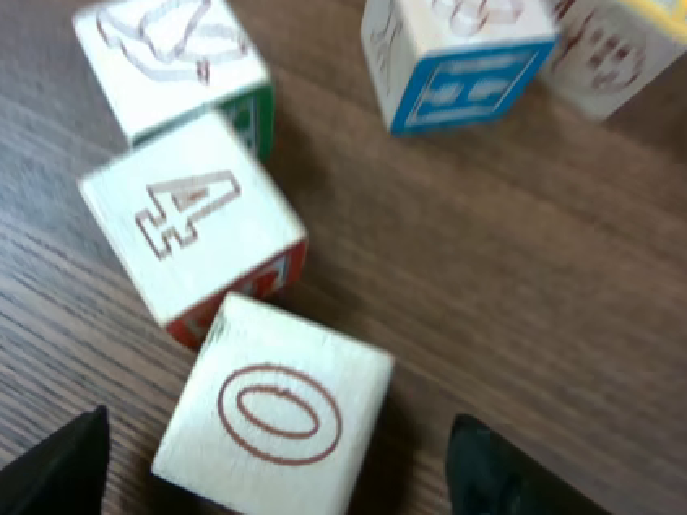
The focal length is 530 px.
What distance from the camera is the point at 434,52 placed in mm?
105

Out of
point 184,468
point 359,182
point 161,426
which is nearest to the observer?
point 184,468

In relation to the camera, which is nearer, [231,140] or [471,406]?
[231,140]

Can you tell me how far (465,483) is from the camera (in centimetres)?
8.9

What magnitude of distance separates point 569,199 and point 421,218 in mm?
37

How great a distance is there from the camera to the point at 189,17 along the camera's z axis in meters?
0.10

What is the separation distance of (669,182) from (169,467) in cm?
13.3

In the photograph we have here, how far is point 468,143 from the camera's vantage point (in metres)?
0.14

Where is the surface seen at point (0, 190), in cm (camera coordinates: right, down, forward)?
(-8.0, -1.6, 11.4)

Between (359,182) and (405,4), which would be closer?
(405,4)

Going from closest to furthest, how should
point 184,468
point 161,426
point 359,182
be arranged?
point 184,468 → point 161,426 → point 359,182

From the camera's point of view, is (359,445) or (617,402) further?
(617,402)

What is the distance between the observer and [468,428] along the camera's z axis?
9.0 cm

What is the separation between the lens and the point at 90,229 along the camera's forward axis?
4.52 inches

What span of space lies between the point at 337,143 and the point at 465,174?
3.2 centimetres

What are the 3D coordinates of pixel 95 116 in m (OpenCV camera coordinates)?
(-0.061, -0.035, 0.123)

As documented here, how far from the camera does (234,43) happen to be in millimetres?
99

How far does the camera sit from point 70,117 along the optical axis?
0.12 meters

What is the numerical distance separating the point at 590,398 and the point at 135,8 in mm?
125

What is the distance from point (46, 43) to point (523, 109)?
124mm

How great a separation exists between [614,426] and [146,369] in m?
0.10

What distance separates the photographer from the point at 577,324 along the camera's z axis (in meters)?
0.12

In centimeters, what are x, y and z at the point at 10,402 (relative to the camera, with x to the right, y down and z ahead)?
(-6.9, 3.0, 10.2)
